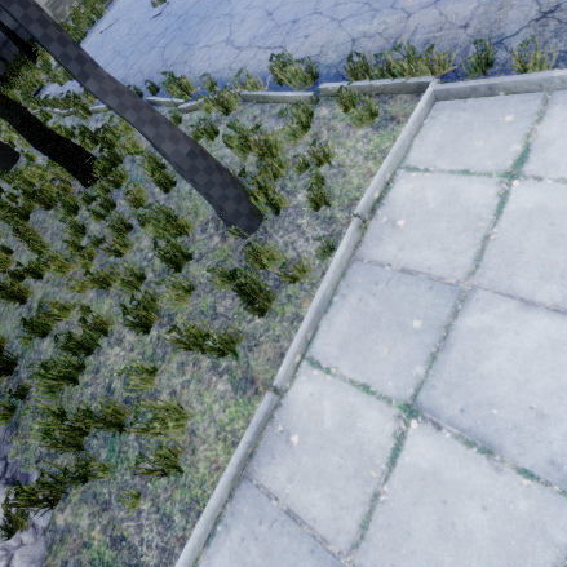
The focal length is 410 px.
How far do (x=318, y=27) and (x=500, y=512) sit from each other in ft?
20.2

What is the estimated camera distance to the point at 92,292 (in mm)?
5823

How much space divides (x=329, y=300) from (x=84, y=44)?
1519 cm

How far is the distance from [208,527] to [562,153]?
12.8 ft

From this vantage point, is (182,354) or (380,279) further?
(182,354)

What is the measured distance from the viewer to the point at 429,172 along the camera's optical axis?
3.72 m

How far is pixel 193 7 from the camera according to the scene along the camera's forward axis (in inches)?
369

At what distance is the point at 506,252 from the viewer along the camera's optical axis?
3061mm

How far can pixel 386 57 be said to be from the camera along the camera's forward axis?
4316mm

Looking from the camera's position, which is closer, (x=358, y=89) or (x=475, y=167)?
(x=475, y=167)

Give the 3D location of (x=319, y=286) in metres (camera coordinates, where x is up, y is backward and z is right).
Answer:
(-0.01, -3.80, 0.33)

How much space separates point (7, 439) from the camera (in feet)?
17.3

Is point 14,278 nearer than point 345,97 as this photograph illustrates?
No

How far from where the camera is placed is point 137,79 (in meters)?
9.05

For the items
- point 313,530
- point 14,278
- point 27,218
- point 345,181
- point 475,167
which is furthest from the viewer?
point 27,218

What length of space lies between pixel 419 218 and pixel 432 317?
0.91 m

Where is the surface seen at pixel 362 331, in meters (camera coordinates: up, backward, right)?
(-0.37, -3.39, 0.63)

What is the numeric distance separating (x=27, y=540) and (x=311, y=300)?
372 cm

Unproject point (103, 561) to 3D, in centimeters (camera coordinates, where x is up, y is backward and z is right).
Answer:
(-237, -371, -155)

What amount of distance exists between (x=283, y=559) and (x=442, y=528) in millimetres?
1094

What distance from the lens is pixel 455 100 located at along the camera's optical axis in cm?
393

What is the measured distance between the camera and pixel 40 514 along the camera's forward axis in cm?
436

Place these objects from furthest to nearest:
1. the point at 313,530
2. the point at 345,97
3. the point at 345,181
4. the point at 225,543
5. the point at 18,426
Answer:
the point at 18,426 → the point at 345,97 → the point at 345,181 → the point at 225,543 → the point at 313,530
